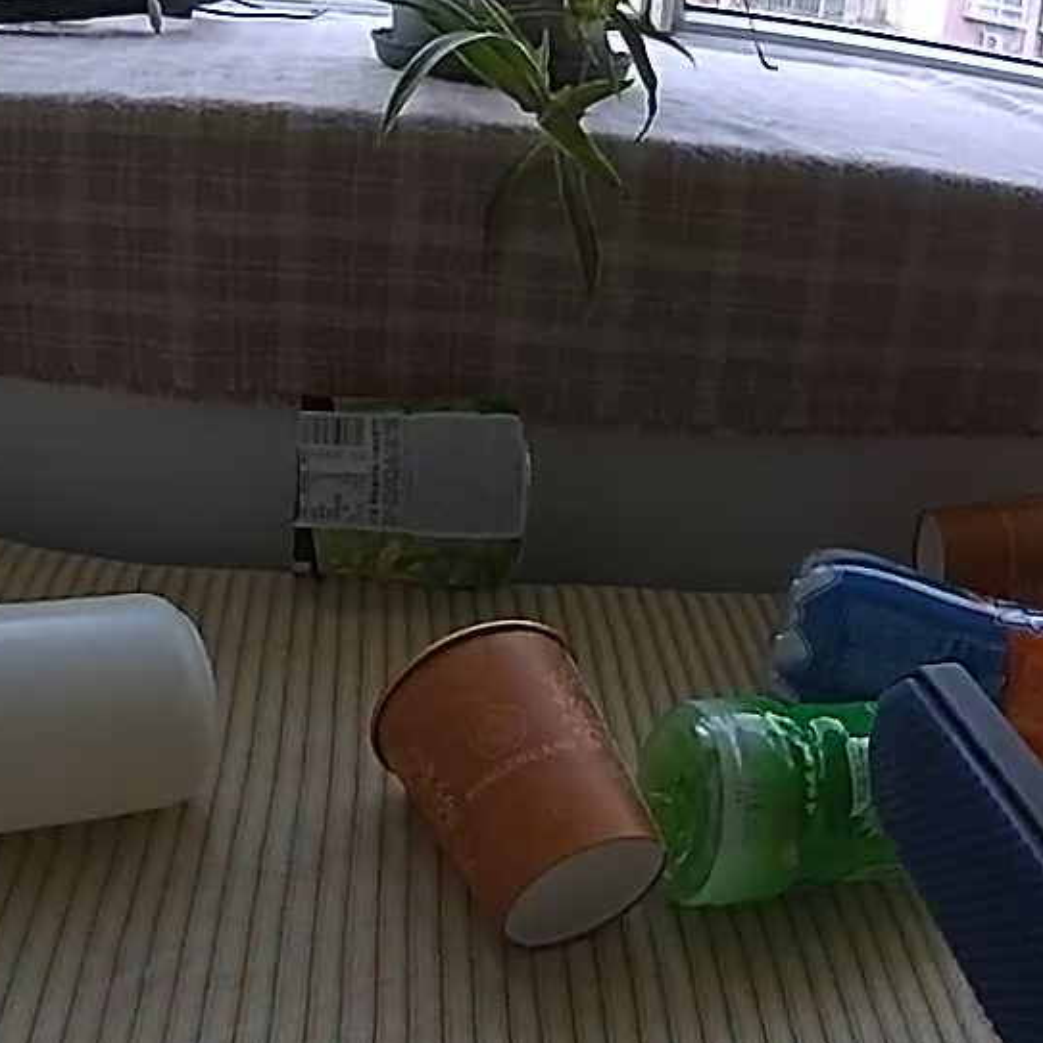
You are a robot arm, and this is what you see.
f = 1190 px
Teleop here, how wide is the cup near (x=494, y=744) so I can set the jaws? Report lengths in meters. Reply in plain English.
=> The span of the cup near (x=494, y=744) from edge to edge is 0.060 meters.
